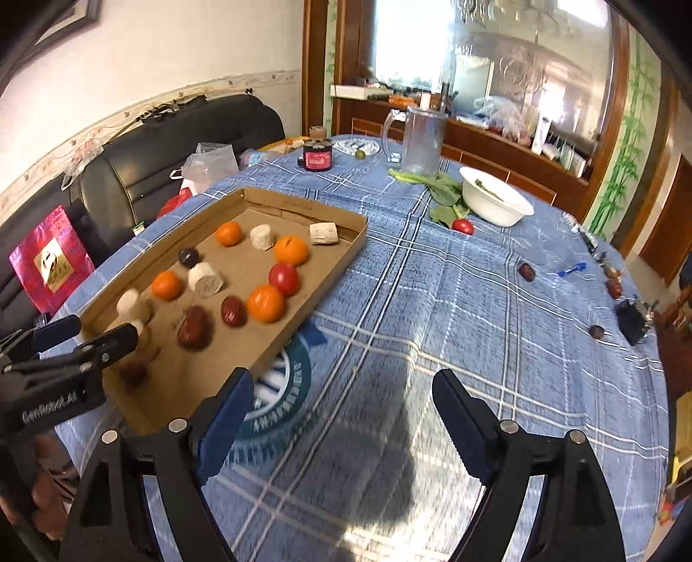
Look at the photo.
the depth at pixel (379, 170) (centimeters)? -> About 50.1 centimeters.
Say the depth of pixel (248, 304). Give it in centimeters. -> About 22.6 centimeters.
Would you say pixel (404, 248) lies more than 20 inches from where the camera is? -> No.
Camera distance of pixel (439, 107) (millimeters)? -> About 874 millimeters.
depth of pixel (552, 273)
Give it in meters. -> About 0.315 meters.
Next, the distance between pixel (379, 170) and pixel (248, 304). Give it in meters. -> About 0.416 meters.
